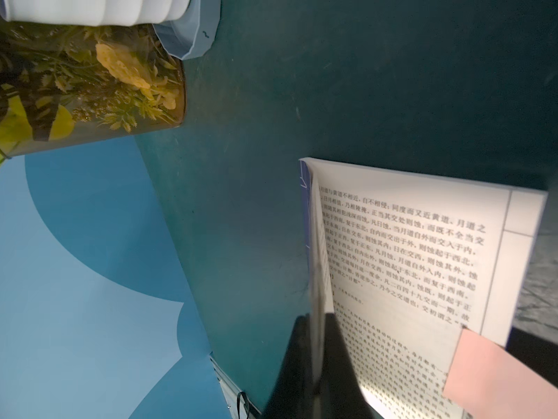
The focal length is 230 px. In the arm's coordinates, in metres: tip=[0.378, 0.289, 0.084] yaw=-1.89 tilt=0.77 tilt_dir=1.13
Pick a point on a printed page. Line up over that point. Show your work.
Printed page: at (406, 254)
Going straight down, the gripper lands at: (393, 263)
Gap right in the picture ≈ 0.006 m
Gap up in the picture ≈ 0.009 m
Picture right, in the arm's axes = (cos(yaw), sin(yaw)) = (cos(-1.89), sin(-1.89)) = (-0.314, -0.949)
Picture up, in the arm's axes = (-sin(yaw), cos(yaw)) = (0.949, -0.314)
Move = gap right × picture right + gap up × picture up = 0.006 × (-0.314, -0.949) + 0.009 × (0.949, -0.314) = (0.007, -0.009) m
Target = tip + move = (0.378, 0.289) + (0.007, -0.009) = (0.385, 0.280) m
Length of the move = √(0.007² + (-0.009)²) = 0.011 m
Lined up before moving (within 0.02 m)? 0.011 < 0.02, so yes
